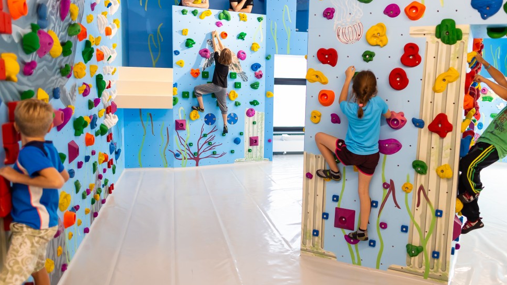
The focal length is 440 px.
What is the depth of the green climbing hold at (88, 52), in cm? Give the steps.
Endpoints: (91, 42), (84, 62)
Physical size ≈ 16.7 cm
Size in pixels = √((91 - 84)² + (62 - 42)²) = 21 px
Depth = focal length · physical size / size in pixels = 440 · 16.7 / 21 = 349.9 cm
